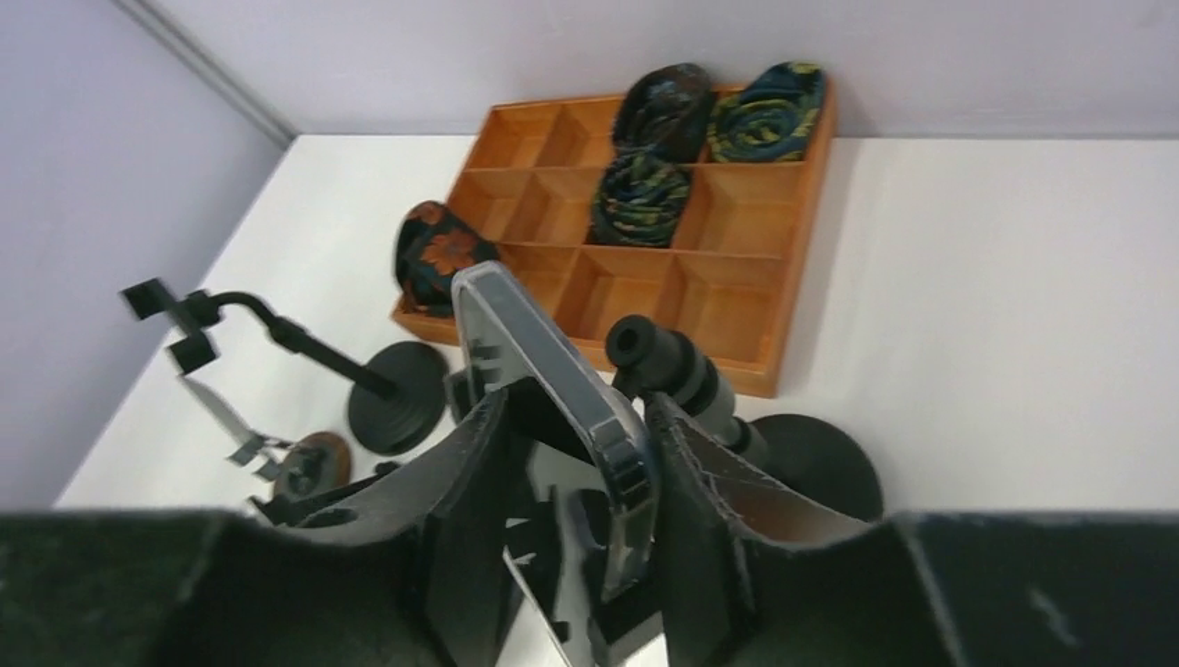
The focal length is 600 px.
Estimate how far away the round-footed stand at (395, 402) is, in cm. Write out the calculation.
True span ≈ 11.0 cm
Edges: (369, 450), (429, 345)
Apparent span = √((429 - 369)² + (450 - 345)²) = 121 px
Depth = focal length · true span / apparent span = 600 · 11.0 / 121 = 54.5 cm
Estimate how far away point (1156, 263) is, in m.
0.368
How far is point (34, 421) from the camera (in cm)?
73.3
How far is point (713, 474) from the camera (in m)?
0.091
